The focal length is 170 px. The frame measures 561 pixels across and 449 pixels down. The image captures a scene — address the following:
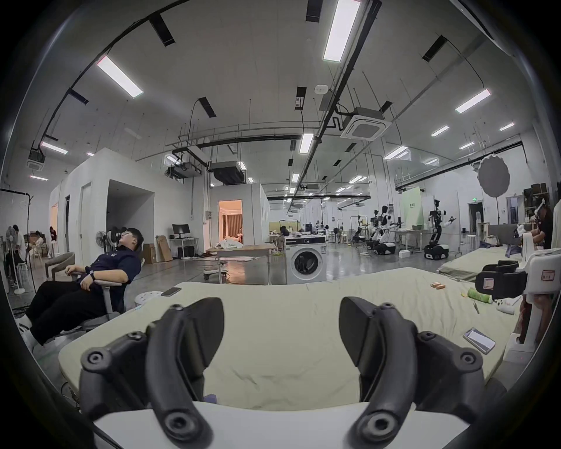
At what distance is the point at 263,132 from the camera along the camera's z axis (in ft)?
21.256

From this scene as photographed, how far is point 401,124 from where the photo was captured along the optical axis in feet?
16.751

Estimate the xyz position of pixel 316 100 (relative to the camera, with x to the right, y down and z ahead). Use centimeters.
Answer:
(123.5, -435.0, 464.1)

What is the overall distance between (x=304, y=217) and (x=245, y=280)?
6164 mm

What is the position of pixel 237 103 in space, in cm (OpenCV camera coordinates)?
(-151.1, -423.9, 465.5)

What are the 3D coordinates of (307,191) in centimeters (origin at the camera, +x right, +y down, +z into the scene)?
(152.2, -190.0, 916.8)

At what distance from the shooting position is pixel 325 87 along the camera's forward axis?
212.7cm

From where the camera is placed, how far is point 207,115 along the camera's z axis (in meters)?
4.954

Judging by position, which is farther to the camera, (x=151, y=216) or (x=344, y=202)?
(x=344, y=202)

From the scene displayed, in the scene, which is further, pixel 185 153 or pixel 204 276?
pixel 185 153

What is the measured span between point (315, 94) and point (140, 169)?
6.167 m

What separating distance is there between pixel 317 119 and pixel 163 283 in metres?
7.270

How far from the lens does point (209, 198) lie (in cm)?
710.4

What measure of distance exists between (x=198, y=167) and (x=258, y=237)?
161.62 inches

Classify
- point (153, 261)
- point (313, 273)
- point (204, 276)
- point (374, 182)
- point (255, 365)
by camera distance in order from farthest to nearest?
1. point (374, 182)
2. point (153, 261)
3. point (204, 276)
4. point (313, 273)
5. point (255, 365)

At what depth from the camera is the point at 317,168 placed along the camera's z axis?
9.135 metres

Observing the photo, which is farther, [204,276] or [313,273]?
[204,276]

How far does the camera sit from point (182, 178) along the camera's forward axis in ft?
20.454

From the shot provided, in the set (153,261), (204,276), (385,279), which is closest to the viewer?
(385,279)

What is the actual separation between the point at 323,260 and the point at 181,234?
5506 millimetres

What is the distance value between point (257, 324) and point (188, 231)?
6.295 m

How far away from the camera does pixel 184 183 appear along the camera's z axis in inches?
252.92

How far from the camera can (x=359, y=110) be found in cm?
289.7
